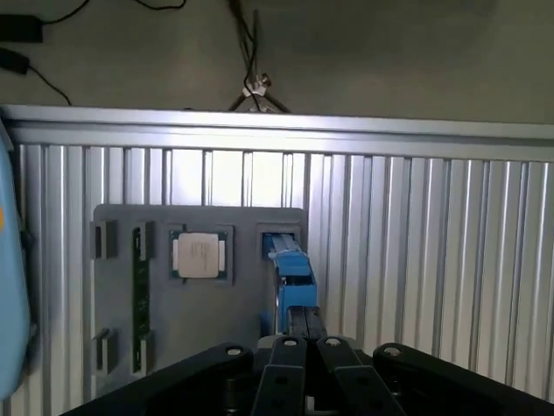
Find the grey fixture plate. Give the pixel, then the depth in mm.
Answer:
[199,318], 339 mm

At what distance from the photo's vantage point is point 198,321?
13.35 inches

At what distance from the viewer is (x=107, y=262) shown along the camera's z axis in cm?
33.3

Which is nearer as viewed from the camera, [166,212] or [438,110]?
[166,212]

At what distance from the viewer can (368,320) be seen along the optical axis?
347 millimetres

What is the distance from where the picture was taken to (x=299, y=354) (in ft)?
0.33

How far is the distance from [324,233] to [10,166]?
29.1cm

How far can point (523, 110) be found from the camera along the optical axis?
118.0 cm

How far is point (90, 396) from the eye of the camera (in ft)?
1.13

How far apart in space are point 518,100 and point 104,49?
141.6cm

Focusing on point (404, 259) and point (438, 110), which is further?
point (438, 110)

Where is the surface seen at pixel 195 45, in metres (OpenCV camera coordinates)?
(-0.271, -0.539, 1.146)

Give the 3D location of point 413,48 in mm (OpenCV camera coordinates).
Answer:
(460, -536, 1155)

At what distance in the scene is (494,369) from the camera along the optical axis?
0.35m

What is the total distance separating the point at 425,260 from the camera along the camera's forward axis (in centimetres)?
34.7

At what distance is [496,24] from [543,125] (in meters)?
1.10

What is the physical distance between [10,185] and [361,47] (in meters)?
1.12
